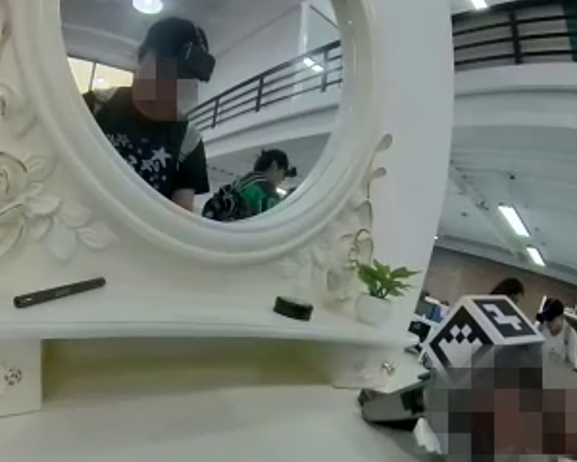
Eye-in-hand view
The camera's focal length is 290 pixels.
[request] I need the actual distance from the point at x=99, y=374 to the point at x=56, y=101, not the on-screen one. [cm]
[reply] 28.7 cm
[request] Is the point at x=16, y=72 less than 40 cm away from where the picture was taken? Yes or no?
[reply] yes
[request] Quick one: depth of the point at x=120, y=212? [cm]
[reply] 27.1 cm
